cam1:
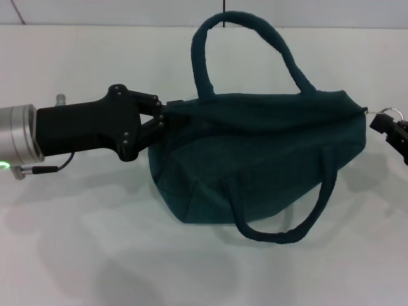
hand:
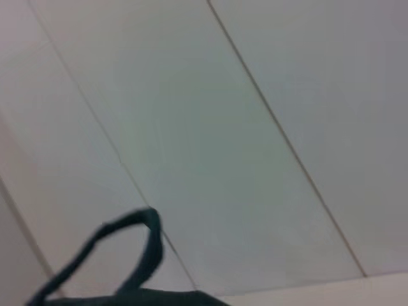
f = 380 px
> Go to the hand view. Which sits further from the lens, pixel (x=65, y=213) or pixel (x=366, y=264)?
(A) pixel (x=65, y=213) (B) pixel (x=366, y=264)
A
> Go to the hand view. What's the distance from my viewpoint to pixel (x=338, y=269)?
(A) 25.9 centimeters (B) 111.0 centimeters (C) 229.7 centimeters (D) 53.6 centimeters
D
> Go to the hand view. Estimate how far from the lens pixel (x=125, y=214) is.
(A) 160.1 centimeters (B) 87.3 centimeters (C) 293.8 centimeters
B
